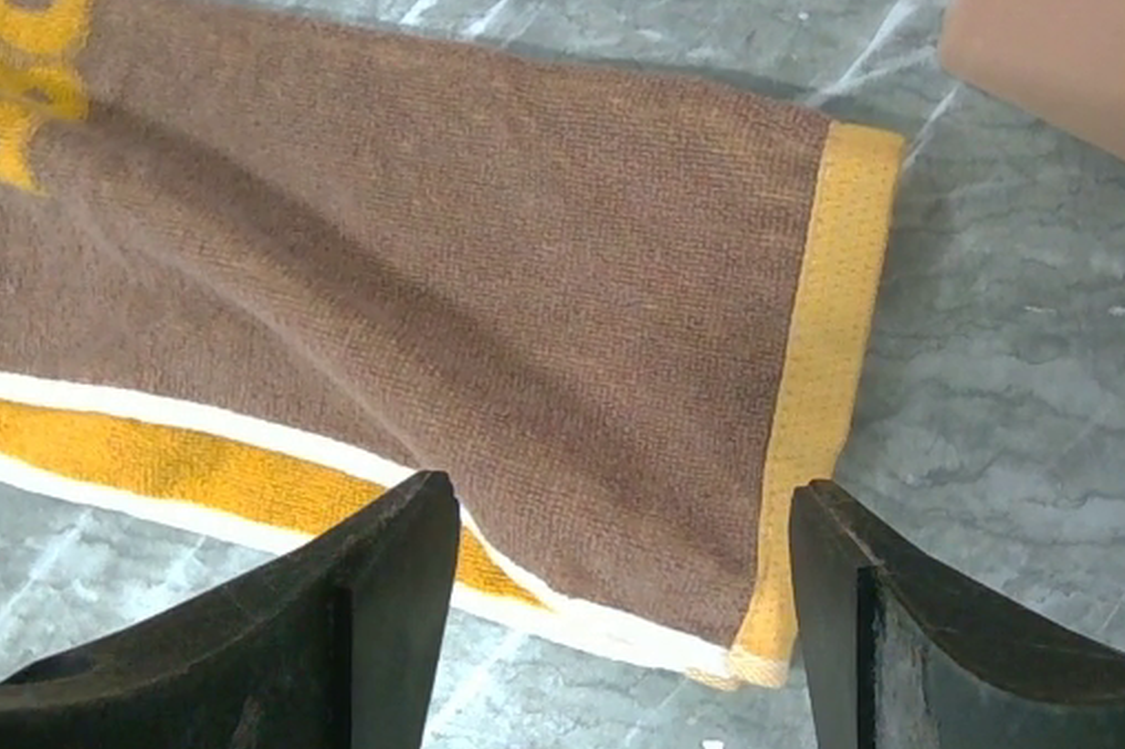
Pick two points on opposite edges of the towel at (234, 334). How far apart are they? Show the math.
Actual size ≈ 12.5 cm
Edge pixels: (186, 526), (314, 20)
Apparent size = √((314 − 186)² + (526 − 20)²) = 522 px
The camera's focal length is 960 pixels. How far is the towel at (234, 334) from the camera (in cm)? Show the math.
Depth = focal length × actual size ÷ apparent size = 960 × 12.5 ÷ 522 = 23.0 cm
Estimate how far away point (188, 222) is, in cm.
21.8
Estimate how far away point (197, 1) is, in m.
0.236
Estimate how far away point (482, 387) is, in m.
0.205
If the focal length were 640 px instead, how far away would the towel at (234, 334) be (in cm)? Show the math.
Depth = focal length × actual size ÷ apparent size = 640 × 12.5 ÷ 522 = 15.3 cm
